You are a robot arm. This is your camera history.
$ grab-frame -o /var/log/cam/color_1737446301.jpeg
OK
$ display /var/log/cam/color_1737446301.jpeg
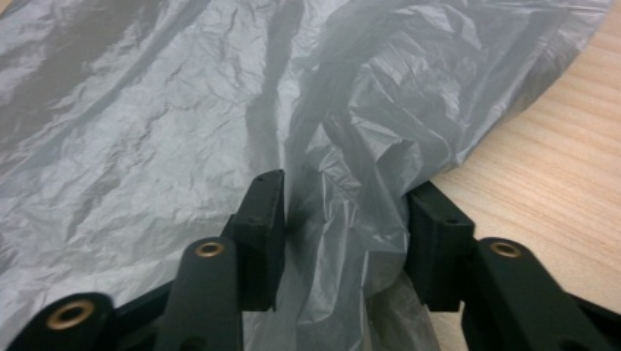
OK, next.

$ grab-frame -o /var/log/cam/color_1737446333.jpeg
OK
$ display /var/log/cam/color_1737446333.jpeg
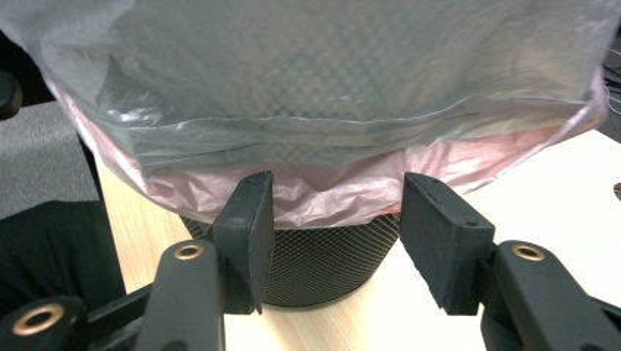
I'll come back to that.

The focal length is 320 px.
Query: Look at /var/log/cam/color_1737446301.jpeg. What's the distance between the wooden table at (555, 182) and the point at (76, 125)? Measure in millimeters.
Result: 226 mm
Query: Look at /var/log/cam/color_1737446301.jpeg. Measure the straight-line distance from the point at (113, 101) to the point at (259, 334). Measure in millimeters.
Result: 148 mm
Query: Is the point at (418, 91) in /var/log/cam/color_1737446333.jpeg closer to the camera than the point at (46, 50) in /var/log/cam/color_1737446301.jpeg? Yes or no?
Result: yes
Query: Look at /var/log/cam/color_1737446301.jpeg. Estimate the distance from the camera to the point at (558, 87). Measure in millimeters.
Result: 143 mm
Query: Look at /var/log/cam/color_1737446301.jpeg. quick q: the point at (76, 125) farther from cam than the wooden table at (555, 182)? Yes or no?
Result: yes
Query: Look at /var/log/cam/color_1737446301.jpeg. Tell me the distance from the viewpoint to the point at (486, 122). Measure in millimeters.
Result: 85 mm
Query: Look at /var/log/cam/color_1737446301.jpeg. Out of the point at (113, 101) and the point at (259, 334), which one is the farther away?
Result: the point at (113, 101)
